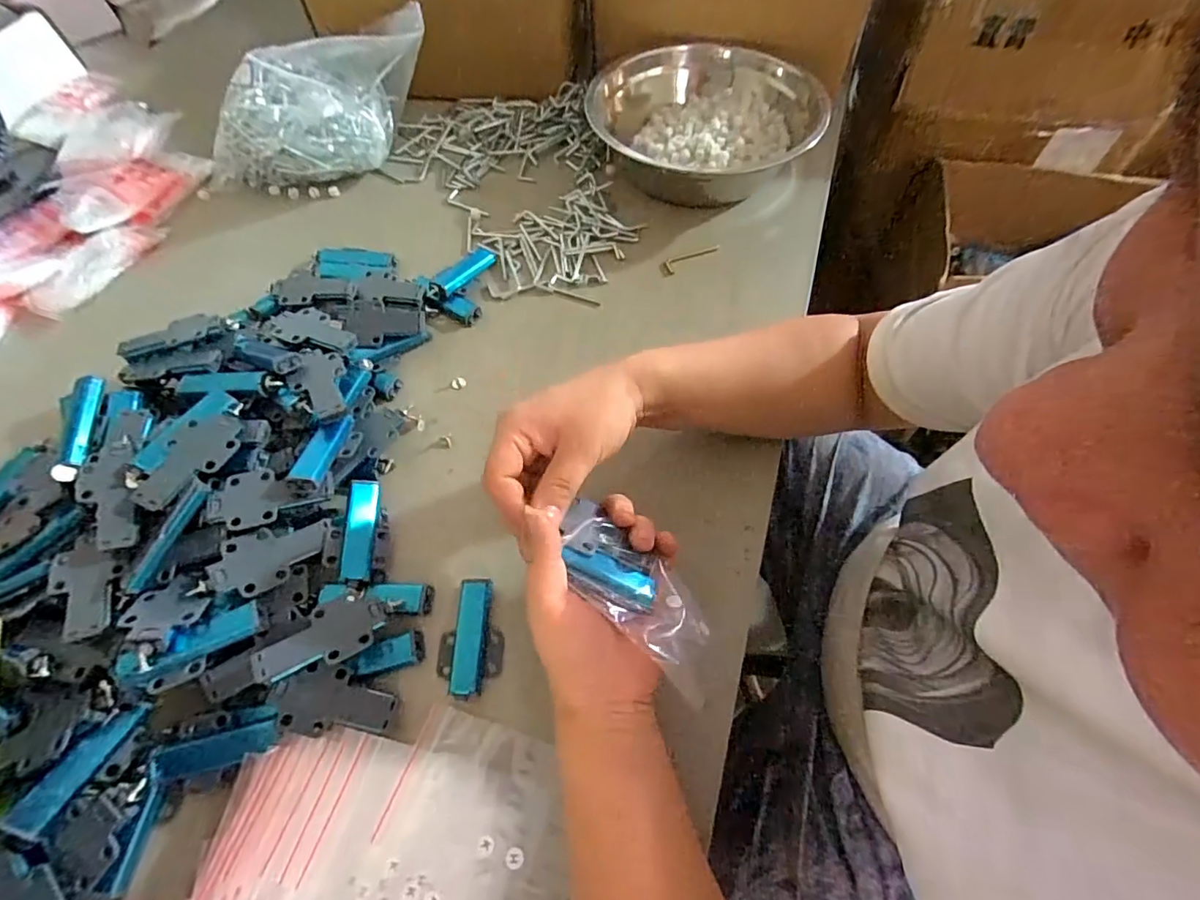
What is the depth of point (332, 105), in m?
0.534
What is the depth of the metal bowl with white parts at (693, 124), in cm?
58.7
